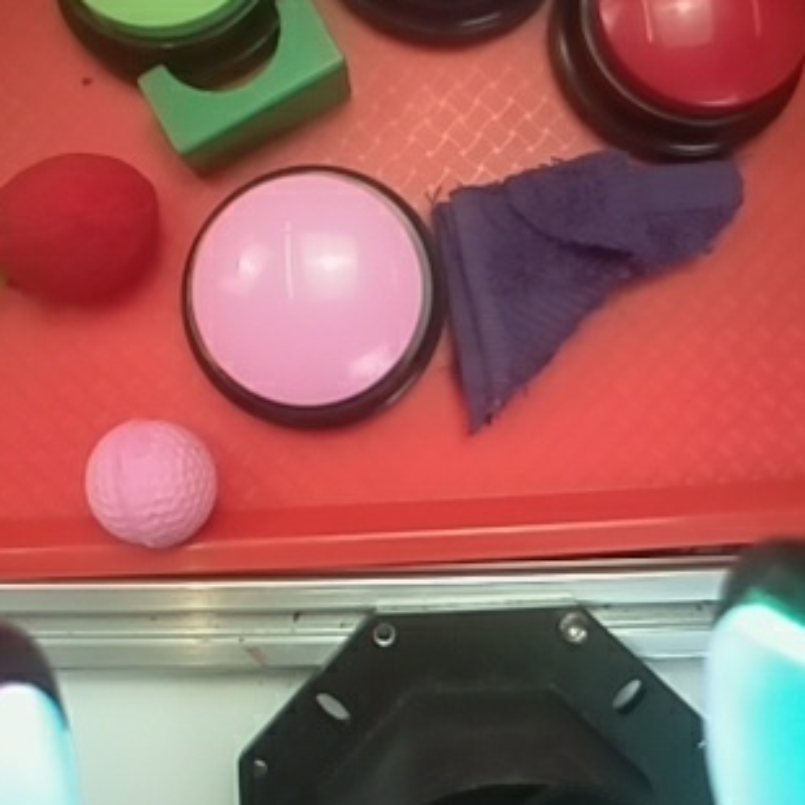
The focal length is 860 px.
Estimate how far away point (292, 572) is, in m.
0.28
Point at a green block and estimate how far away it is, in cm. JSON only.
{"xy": [247, 79], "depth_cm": 27.6}
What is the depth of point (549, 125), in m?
0.30
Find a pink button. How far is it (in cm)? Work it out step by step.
Pixel: (310, 292)
Edges: (312, 167), (312, 424)
Span in pixels = 424 - 167 = 257 px
Actual span ≈ 8.0 cm
Depth = focal length × actual span / span in pixels = 860 × 8.0 / 257 = 26.8 cm
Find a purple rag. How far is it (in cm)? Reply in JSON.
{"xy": [567, 268], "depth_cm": 27.7}
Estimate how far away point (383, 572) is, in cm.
28.2
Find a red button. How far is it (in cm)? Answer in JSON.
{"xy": [686, 14], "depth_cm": 26.6}
